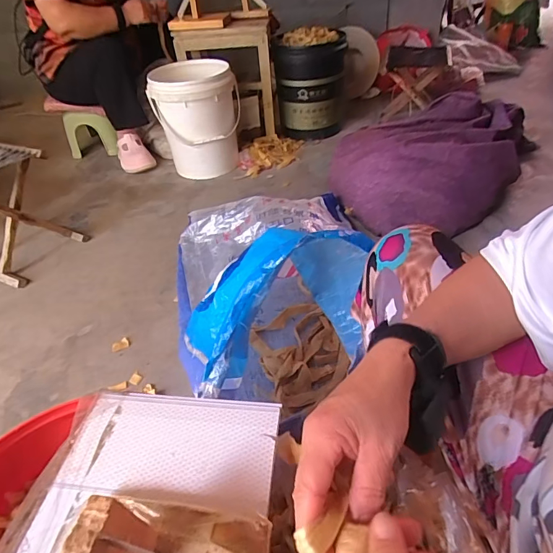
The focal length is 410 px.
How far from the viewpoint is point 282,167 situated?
1524 millimetres

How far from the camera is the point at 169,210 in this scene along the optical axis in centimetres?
138.7

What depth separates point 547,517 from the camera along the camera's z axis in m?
0.293

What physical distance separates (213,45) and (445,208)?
39.59 inches

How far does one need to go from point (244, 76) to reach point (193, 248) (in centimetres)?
95.3

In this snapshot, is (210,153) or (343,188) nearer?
(343,188)

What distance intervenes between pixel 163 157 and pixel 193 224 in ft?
2.315

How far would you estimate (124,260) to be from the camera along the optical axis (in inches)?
46.38

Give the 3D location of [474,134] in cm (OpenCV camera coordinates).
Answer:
(57.2, -41.0, 117.5)

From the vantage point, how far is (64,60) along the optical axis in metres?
1.426

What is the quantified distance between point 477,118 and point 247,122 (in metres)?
0.873

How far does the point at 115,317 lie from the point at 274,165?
0.841 m

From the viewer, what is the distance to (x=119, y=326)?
987 mm

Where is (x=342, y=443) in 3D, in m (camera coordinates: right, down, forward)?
(0.043, 0.108, 0.264)

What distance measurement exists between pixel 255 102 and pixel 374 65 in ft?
3.088

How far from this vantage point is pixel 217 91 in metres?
1.345

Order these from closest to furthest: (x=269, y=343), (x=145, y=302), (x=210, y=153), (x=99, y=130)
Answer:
(x=269, y=343)
(x=145, y=302)
(x=210, y=153)
(x=99, y=130)

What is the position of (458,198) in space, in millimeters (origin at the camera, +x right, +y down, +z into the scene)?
(493, -212, 1101)

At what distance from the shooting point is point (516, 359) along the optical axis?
0.409 meters

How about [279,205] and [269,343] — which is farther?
[279,205]

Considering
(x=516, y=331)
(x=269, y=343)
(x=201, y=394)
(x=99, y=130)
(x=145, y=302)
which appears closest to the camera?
(x=516, y=331)

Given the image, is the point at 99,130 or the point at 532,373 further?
the point at 99,130

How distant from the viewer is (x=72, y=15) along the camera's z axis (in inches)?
49.58
